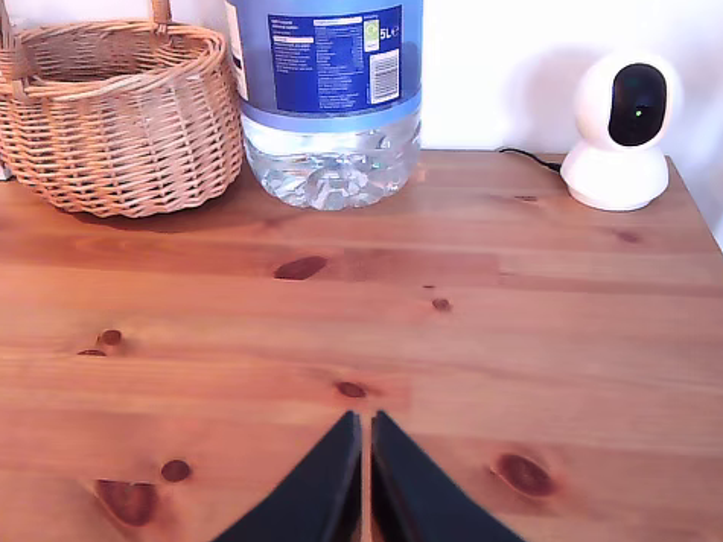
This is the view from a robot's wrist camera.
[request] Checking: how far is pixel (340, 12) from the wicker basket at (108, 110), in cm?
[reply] approx 18.2 cm
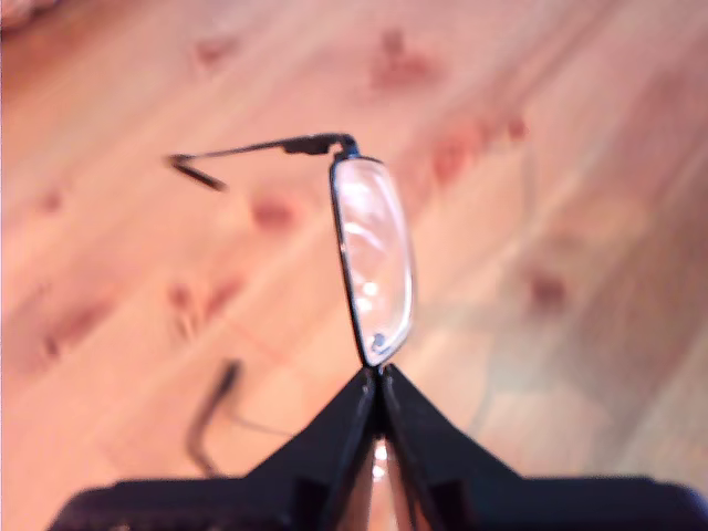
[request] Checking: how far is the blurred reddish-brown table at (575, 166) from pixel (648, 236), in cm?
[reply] approx 5.4 cm
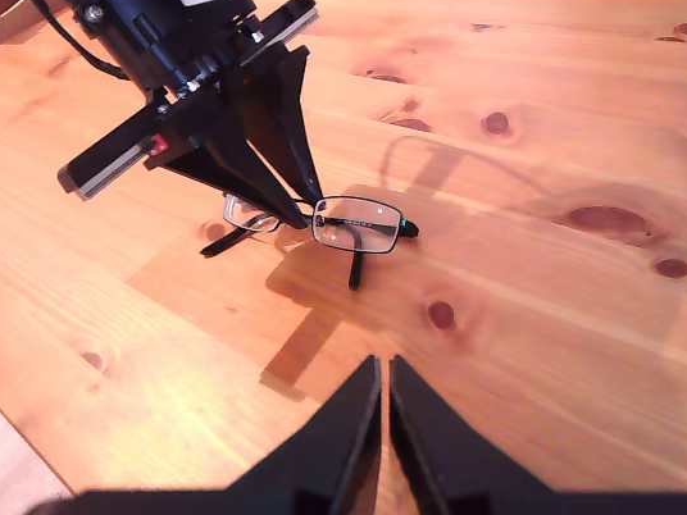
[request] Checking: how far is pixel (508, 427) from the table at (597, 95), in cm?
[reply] approx 23.2 cm
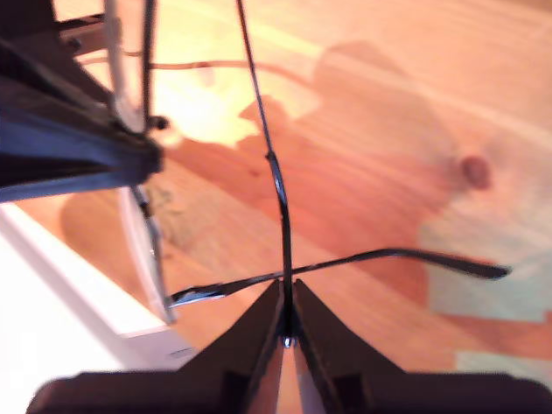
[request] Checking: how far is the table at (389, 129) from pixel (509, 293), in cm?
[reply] approx 9.2 cm
